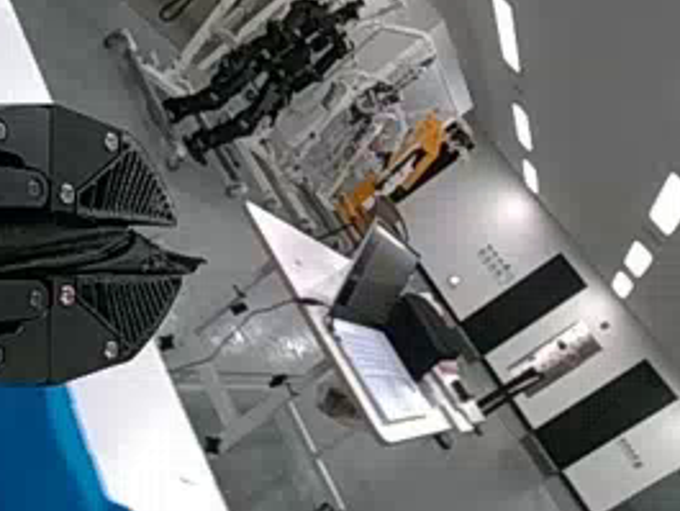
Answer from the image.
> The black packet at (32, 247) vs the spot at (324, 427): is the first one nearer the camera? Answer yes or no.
yes
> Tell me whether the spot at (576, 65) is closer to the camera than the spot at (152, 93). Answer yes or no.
no
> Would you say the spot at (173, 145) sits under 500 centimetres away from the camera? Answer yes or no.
yes
